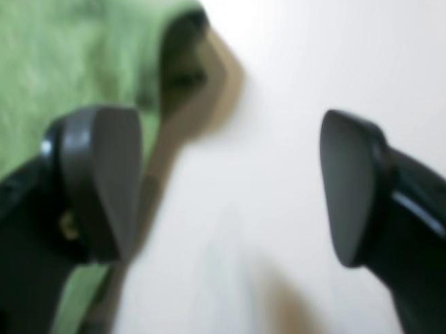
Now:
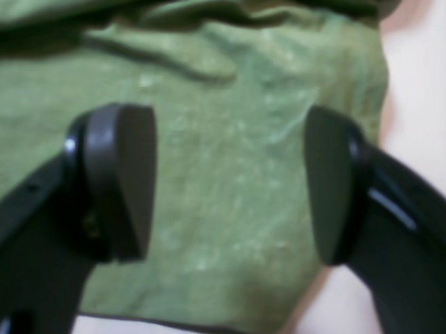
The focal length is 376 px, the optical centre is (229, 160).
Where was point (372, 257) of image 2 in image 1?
on the gripper
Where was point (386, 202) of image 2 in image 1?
on the gripper
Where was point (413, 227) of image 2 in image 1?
on the gripper
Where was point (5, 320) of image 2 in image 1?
on the gripper
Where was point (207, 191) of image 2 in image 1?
hidden
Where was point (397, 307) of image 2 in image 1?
on the gripper
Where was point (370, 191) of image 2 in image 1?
on the gripper
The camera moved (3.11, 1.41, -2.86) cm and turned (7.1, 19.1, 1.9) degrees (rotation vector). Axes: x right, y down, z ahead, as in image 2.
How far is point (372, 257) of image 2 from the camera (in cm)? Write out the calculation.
Same point in image 1: it moves with the camera, so can't triangulate
Depth ≈ 8.5 cm
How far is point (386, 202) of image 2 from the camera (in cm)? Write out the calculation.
Same point in image 1: it moves with the camera, so can't triangulate
Depth ≈ 7.9 cm
